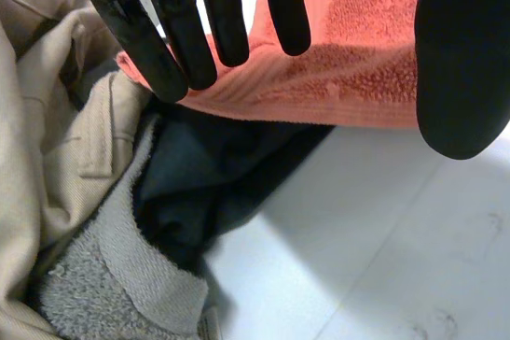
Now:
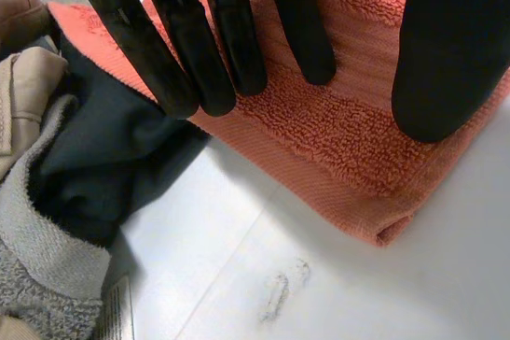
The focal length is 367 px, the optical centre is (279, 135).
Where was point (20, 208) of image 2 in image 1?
[130, 236]
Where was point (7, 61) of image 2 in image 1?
[106, 79]
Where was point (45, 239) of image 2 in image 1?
[153, 270]
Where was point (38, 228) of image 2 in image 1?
[147, 258]
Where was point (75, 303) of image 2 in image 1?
[179, 339]
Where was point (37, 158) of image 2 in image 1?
[138, 181]
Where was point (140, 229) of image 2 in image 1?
[224, 257]
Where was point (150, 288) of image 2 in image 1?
[245, 323]
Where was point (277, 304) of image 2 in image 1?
out of view
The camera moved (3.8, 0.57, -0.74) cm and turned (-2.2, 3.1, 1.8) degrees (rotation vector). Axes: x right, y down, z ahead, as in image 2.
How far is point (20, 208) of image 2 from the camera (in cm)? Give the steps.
Match in image 1: (130, 236)
Lens distortion: small
Without the rotation = (130, 236) rotated by (2.2, -3.1, -1.8) degrees = (111, 228)
Disparity in x = 111 - 20 = 91 px
Pixels from centre = 111 - 279 = -168 px
Depth = (focal length * move right - pixels from centre * move ahead) / disparity = (367 * 3.8 - (-168) * (-0.74)) / 91 = (1394.6 - 124.32) / 91 = 1270.28 / 91 = 14.0 cm
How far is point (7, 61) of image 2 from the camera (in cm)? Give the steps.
Match in image 1: (106, 79)
Lens distortion: small
Without the rotation = (106, 79) rotated by (2.2, -3.1, -1.8) degrees = (78, 69)
Disparity in x = 78 - 7 = 71 px
Pixels from centre = 78 - 279 = -201 px
Depth = (focal length * move right - pixels from centre * move ahead) / disparity = (367 * 3.8 - (-201) * (-0.74)) / 71 = (1394.6 - 148.74) / 71 = 1245.86 / 71 = 17.5 cm
